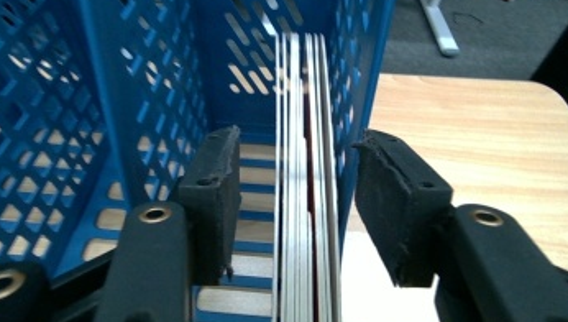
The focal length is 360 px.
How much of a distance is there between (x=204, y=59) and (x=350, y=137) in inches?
6.12

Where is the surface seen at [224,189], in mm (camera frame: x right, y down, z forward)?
(-14, 6, 80)

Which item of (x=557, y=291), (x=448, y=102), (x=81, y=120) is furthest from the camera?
(x=448, y=102)

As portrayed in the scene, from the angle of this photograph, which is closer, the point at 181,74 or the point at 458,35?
the point at 181,74

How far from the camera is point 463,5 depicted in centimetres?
162.9

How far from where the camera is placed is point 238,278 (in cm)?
22.9

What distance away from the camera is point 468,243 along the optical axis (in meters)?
0.065

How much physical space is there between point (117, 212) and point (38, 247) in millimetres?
51

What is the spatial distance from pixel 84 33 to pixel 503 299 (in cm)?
25.8

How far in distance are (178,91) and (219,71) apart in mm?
69

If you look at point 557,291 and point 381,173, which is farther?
point 381,173

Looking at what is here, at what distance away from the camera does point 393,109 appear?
1.089 feet

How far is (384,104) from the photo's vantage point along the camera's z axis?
33.6 centimetres

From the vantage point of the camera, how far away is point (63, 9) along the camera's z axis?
0.204 metres

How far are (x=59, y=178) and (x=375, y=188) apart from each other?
0.684 feet

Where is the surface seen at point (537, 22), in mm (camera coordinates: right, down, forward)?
(1112, -610, 1574)

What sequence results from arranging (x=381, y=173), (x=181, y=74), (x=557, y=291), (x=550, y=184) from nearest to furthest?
(x=557, y=291) < (x=381, y=173) < (x=181, y=74) < (x=550, y=184)

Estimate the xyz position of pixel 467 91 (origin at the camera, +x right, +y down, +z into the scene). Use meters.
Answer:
(0.179, -0.069, 0.353)

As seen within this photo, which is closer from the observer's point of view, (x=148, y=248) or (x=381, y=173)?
(x=148, y=248)

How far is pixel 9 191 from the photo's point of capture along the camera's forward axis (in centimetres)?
17.8

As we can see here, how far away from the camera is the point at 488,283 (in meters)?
0.057

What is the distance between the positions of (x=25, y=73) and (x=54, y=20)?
0.040 metres

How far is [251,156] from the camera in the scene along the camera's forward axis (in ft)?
0.948
